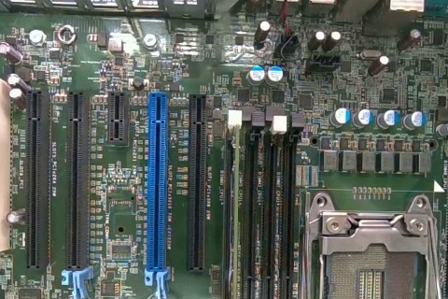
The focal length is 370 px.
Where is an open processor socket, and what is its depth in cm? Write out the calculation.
Location: (373, 274)
Edges: (300, 283), (440, 287)
Span in the image = sqrt((440 - 300)^2 + (287 - 283)^2) = 140 px
True span ≈ 7.8 cm
Distance = focal length * true span / span in the image = 370 * 7.8 / 140 = 20.6 cm
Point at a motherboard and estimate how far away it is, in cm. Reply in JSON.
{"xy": [122, 194], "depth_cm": 19.4}
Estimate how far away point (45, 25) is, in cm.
19.0
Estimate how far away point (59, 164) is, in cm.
19.2
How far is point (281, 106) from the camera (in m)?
0.196
